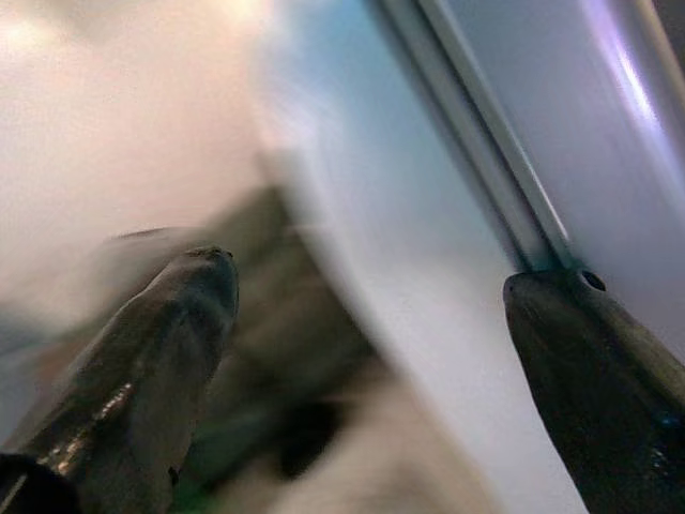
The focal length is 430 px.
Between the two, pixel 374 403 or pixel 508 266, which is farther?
pixel 374 403

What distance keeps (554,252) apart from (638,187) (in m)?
0.018

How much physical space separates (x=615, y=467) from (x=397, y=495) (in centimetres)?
82.1

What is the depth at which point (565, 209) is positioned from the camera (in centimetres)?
8.3

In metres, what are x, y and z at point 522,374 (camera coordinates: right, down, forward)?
(0.034, 0.023, 0.082)

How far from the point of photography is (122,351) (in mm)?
61

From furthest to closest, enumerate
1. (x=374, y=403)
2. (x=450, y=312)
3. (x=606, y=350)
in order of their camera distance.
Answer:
1. (x=374, y=403)
2. (x=450, y=312)
3. (x=606, y=350)

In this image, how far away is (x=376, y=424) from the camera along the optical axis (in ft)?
2.549

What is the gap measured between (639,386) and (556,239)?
0.034 meters

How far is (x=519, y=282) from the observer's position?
0.085m

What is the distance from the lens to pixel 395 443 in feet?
2.520

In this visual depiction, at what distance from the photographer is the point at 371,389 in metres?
0.783

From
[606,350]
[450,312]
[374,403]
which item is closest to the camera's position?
[606,350]

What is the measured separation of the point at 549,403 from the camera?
8.0 cm

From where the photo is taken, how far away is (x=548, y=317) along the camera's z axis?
2.92 inches

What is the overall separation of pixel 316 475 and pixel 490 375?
0.820 m

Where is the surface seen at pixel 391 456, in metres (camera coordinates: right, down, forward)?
(0.088, 0.368, 0.769)

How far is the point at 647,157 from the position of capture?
0.232ft

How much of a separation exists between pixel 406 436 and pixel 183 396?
0.772 m

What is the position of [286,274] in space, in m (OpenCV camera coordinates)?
(-0.108, 0.046, 0.841)

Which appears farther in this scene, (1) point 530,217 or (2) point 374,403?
(2) point 374,403

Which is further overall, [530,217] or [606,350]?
[530,217]

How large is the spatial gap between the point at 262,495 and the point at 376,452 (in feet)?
0.768
